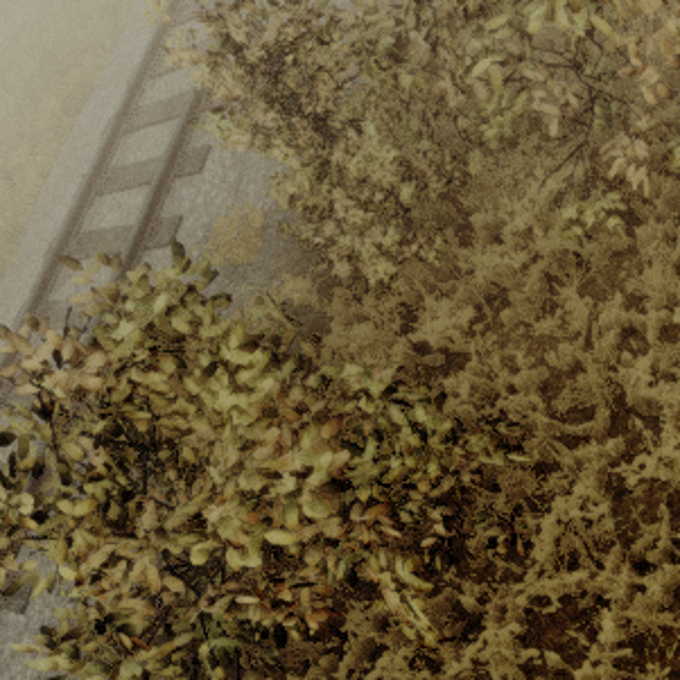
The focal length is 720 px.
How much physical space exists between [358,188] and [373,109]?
26.5 inches

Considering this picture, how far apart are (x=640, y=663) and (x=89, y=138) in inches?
414

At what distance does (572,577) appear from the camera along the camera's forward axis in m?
4.41

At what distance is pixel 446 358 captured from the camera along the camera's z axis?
656cm

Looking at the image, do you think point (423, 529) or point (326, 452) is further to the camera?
point (423, 529)

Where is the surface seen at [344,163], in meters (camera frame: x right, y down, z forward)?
(0.07, -1.37, 5.83)

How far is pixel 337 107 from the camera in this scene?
558cm

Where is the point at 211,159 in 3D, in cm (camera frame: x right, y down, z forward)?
(-149, -214, 907)

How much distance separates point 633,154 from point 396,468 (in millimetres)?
2910

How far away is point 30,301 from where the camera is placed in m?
9.38

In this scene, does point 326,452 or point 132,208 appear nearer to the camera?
point 326,452

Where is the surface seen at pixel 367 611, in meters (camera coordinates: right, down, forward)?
(0.23, 2.10, 5.44)

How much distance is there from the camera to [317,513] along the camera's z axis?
3709 millimetres

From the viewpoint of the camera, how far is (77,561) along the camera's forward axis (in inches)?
155

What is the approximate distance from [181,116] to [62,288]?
8.65ft

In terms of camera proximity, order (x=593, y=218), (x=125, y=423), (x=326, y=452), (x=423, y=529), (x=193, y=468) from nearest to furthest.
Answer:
(x=326, y=452) < (x=125, y=423) < (x=193, y=468) < (x=423, y=529) < (x=593, y=218)

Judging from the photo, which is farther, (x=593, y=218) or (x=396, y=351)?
(x=396, y=351)

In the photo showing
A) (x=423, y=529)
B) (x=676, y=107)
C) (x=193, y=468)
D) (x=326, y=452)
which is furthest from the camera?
(x=676, y=107)

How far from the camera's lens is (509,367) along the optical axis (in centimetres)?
613

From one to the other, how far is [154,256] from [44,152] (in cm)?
569

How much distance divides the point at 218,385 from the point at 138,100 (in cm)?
785

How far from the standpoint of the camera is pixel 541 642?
16.0 ft

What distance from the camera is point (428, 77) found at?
21.0ft
